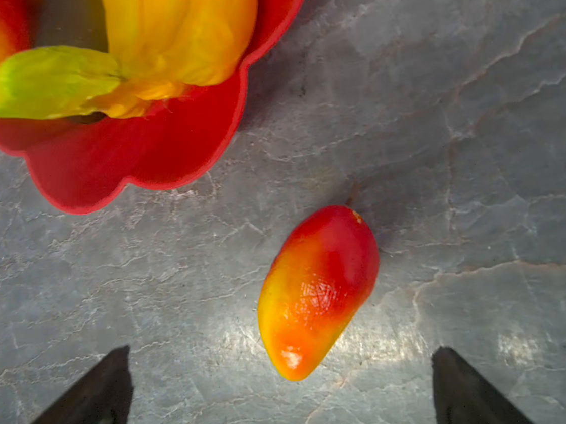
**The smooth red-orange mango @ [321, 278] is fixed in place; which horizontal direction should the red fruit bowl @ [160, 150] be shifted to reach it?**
right

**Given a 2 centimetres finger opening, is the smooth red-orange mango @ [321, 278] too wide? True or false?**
True.

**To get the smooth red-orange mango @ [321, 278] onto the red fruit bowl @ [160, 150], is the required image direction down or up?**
up

